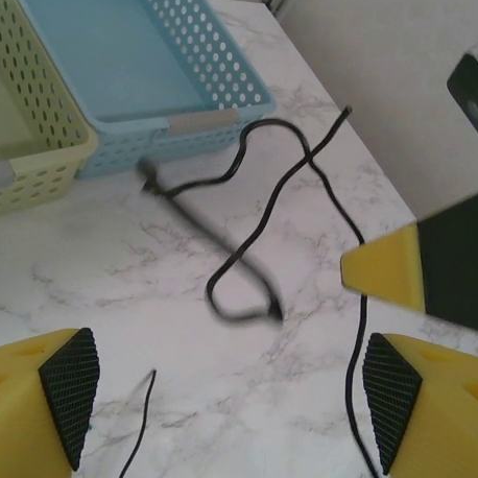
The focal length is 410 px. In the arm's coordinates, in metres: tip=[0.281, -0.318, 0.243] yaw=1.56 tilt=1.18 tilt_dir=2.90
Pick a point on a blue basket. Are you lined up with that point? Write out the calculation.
Blue basket: pixel (151, 66)
Going straight down, the gripper lands at: (64, 448)
Offset right in the picture ≈ 0.004 m
Offset up in the picture ≈ 0.394 m
Picture right, in the arm's axes = (cos(yaw), sin(yaw)) = (cos(1.56), sin(1.56)) = (0.011, 1.000)
Picture up, in the arm's axes = (-sin(yaw), cos(yaw)) = (-1.000, 0.011)
Move = offset right × picture right + offset up × picture up = 0.004 × (0.011, 1.000) + 0.394 × (-1.000, 0.011) = (-0.394, 0.008) m
New position = tip + move = (0.281, -0.318) + (-0.394, 0.008) = (-0.113, -0.310) m
Length of the move = √((-0.394)² + 0.008²) = 0.394 m
Lined up (within 0.02 m)? 0.394 ≥ 0.02, so no
